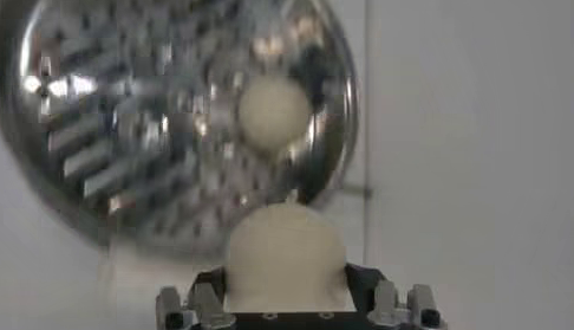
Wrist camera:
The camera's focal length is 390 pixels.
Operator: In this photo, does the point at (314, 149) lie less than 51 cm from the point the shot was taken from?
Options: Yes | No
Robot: Yes
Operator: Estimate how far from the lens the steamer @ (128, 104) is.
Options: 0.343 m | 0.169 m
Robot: 0.343 m
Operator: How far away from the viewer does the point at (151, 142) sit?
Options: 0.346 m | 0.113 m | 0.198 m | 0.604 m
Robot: 0.346 m
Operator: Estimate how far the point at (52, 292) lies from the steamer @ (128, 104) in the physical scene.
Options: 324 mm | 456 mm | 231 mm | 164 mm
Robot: 231 mm
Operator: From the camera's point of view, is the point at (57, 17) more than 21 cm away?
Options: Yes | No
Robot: Yes
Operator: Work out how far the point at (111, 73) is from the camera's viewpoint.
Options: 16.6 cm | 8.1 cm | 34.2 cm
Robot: 34.2 cm
